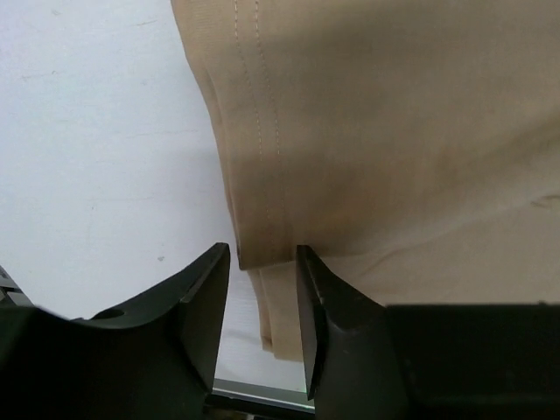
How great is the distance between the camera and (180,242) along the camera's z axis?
19.3 cm

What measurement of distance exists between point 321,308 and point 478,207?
8.7cm

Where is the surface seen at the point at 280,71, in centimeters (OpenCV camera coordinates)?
(0.2, -4.9, 11.7)

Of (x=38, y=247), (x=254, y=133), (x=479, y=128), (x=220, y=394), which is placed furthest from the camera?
(x=220, y=394)

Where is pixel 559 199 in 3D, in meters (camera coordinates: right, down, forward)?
(0.104, -0.005, 0.123)

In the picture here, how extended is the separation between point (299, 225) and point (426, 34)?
0.280 ft

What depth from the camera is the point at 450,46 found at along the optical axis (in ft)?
0.333

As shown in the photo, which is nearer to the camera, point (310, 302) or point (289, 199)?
point (310, 302)

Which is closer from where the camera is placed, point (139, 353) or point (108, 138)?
point (139, 353)

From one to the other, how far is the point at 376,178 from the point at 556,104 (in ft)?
0.191

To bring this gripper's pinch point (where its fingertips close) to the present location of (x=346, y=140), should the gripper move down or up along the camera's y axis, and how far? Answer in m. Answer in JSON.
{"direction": "up", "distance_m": 0.044}

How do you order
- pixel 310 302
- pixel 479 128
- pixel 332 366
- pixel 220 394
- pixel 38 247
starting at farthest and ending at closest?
pixel 220 394, pixel 38 247, pixel 479 128, pixel 310 302, pixel 332 366

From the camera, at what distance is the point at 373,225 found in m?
0.144

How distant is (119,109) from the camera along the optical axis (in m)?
0.150

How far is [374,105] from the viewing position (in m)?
0.117

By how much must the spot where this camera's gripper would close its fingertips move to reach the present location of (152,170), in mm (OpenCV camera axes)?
(-53, -38, 17)

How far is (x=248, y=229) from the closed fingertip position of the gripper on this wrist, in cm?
1.5

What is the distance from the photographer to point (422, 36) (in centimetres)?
10.1

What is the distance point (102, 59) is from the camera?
13.8 cm

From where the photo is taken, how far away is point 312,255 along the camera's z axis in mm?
126

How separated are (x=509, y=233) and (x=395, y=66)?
0.276ft

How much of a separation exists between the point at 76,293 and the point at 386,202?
0.780 feet

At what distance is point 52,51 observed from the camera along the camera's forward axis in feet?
0.465

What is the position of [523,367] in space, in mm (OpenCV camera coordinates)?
(22, 14, 30)

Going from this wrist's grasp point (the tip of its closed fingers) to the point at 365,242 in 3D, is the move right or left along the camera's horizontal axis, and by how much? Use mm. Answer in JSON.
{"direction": "right", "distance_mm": 46}

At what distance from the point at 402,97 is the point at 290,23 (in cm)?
4.3

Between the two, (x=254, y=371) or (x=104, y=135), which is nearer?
(x=104, y=135)
